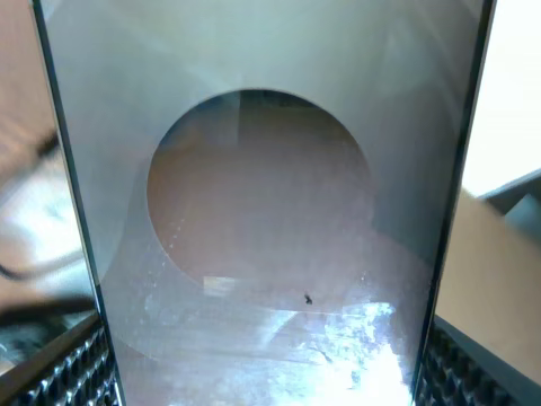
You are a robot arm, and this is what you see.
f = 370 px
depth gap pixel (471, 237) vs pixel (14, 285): 50.2 cm.
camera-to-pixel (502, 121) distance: 67.0 cm.
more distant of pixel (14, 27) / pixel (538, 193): Pixel (538, 193).
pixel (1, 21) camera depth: 20.2 cm.
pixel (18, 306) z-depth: 45.3 cm.
